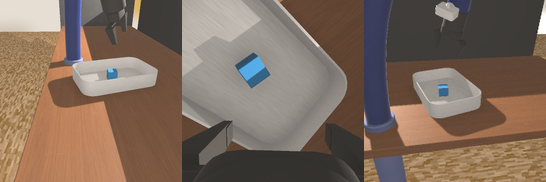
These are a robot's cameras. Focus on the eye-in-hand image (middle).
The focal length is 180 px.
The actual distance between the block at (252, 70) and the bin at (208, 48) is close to 74 mm.
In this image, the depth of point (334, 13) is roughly 313 mm.
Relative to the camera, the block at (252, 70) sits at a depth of 264 mm.
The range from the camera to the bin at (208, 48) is 270 mm.
